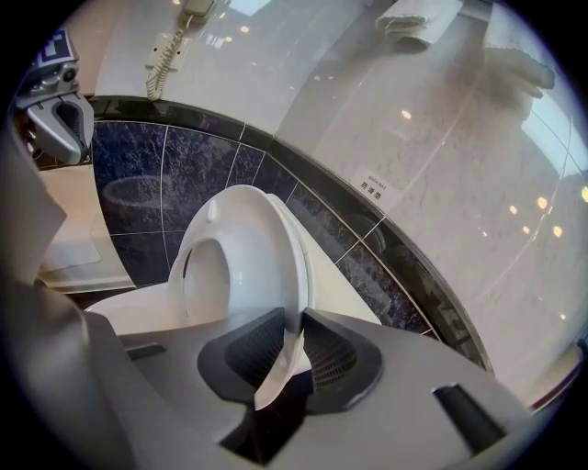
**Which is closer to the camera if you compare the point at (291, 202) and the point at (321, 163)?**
point at (321, 163)

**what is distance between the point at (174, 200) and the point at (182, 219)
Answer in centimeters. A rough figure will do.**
10

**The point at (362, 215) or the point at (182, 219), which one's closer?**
point at (362, 215)

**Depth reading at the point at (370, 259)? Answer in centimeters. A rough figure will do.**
26

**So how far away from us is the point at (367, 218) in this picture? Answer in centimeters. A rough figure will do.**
25

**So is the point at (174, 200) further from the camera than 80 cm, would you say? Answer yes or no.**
No

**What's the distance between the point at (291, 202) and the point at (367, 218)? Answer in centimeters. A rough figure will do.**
22

